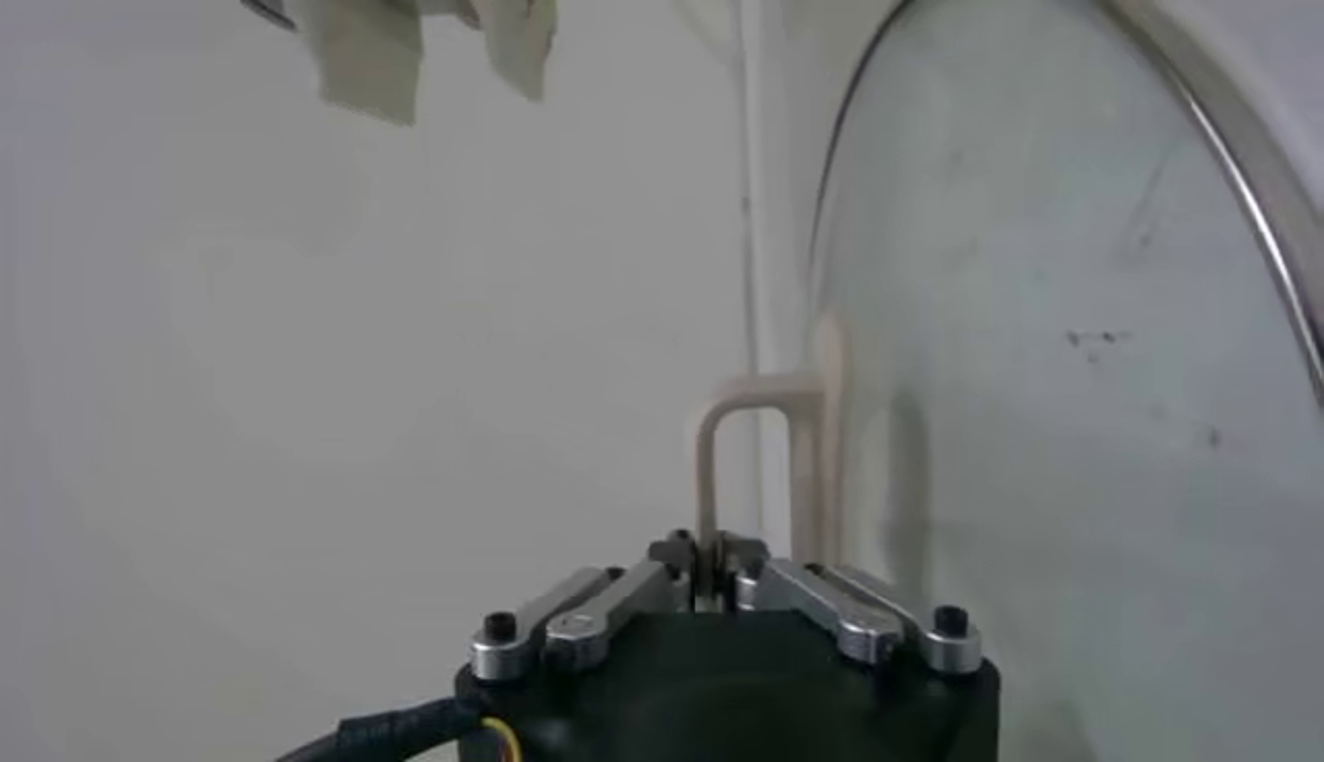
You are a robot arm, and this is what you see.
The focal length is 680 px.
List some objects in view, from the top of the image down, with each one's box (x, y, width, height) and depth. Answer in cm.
- round metal-rimmed panel: [817, 0, 507, 760], 13.1 cm
- beige cloth: [288, 0, 268, 124], 25.0 cm
- round metal-rimmed panel: [809, 0, 515, 406], 8.9 cm

